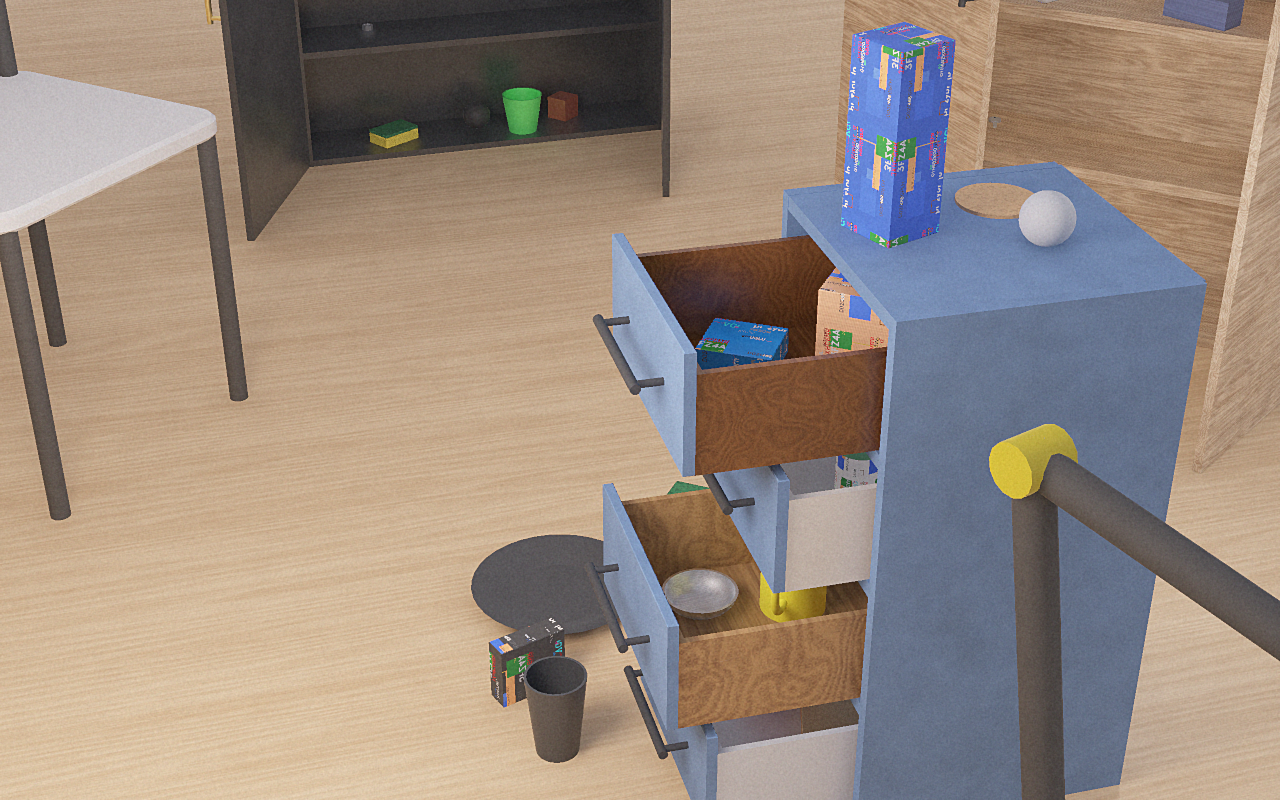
**Question:** Under 1.1 m from the camera, the bowl at (700, 593)? (Y/N)
**Answer:** N

**Question:** Distance of the plate at (542, 583) from the lens (m)?
**Answer:** 2.30 m

**Question:** Could you check if the box at (740, 344) is closer to the camera than 2.8 m? (Y/N)
**Answer:** Y

**Question:** Tell which is farther away: the surface at (111, 244) or the surface at (757, 248).
**Answer:** The surface at (111, 244)

